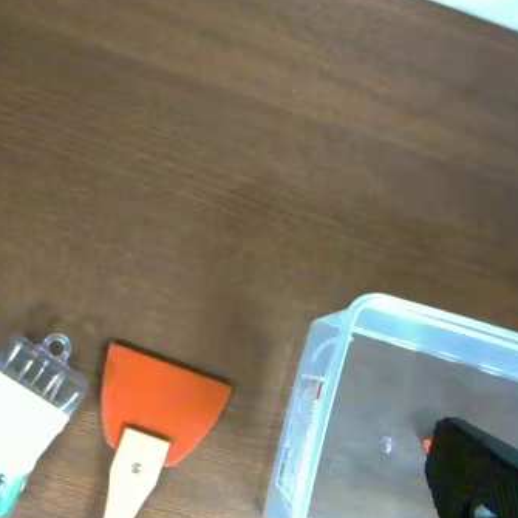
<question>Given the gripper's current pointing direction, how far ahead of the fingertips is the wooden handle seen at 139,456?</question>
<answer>Still 18.9 centimeters.</answer>
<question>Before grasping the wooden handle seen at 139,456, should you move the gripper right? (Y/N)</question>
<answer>N</answer>
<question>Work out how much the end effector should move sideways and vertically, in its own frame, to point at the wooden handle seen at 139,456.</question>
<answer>Move 3.9 centimeters left and 20.2 centimeters down.</answer>
